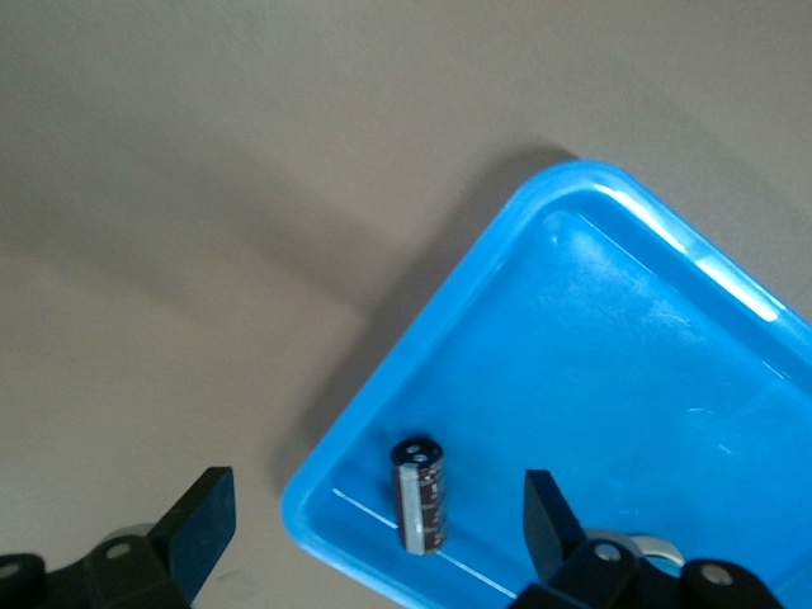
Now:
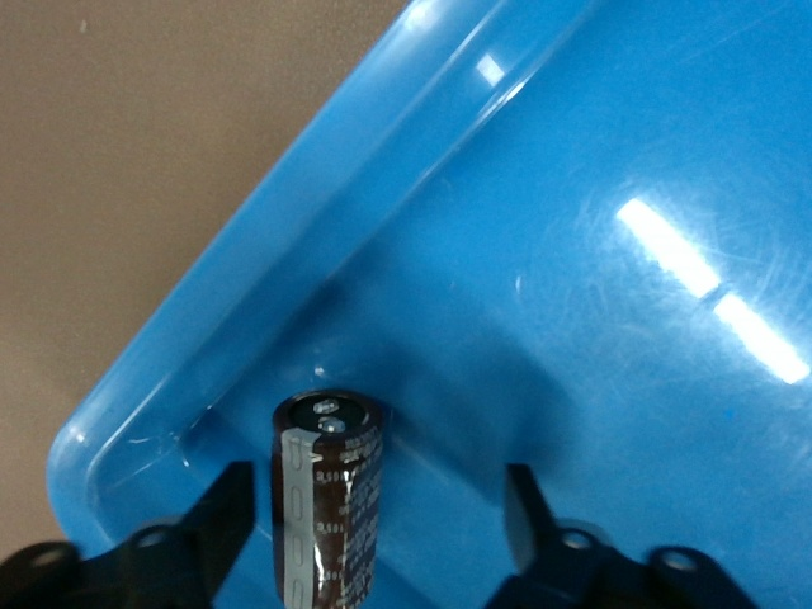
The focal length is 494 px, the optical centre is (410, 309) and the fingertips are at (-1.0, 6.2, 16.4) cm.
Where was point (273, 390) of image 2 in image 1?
[381, 443]
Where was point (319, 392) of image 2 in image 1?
[407, 442]
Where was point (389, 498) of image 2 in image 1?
[448, 487]
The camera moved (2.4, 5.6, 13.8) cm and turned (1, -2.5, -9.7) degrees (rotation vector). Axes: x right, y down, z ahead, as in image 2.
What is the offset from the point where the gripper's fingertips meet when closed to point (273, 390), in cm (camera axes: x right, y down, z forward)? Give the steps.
Same point in image 1: (381, 443)
Lens distortion: small
Corrected for the turn = (381, 443) rotated by (-1, 2.5, 9.7) degrees = (379, 447)
Shift in x = 379 - 273 = 106 px
Pixels from centre = 379 - 410 = -31 px
Depth = (focal length * move right - pixels from centre * move ahead) / shift = (494 * 2.4 - (-31) * 13.8) / 106 = (1185.6 - (-427.8)) / 106 = 1613.4 / 106 = 15.2 cm
Right of the camera = (x - centre x) * depth / focal length = (273 - 410) * 15.2 / 494 = -4.2 cm
Down from the camera = (y - centre y) * depth / focal length = (390 - 309) * 15.2 / 494 = 2.5 cm
Offset = (right, down, depth) - fingertips = (-4.2, 2.5, 15.2) - (-1.0, 6.2, 16.4) = (-3.2, -3.7, -1.2) cm
Is that point where the fingertips would close? no
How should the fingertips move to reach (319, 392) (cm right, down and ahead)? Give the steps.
Same point in image 1: (407, 442)
Lens distortion: small
Corrected for the turn = (407, 442) rotated by (-1, 2.5, 9.7) degrees = (405, 451)
Shift in x = 405 - 319 = 86 px
Pixels from centre = 405 - 410 = -5 px
Depth = (focal length * move right - pixels from centre * move ahead) / shift = (494 * 2.4 - (-5) * 13.8) / 86 = (1185.6 - (-69)) / 86 = 1254.6 / 86 = 14.6 cm
Right of the camera = (x - centre x) * depth / focal length = (319 - 410) * 14.6 / 494 = -2.7 cm
Down from the camera = (y - centre y) * depth / focal length = (392 - 309) * 14.6 / 494 = 2.5 cm
Offset = (right, down, depth) - fingertips = (-2.7, 2.5, 14.6) - (-1.0, 6.2, 16.4) = (-1.7, -3.7, -1.8) cm
Is that point where the fingertips would close? no
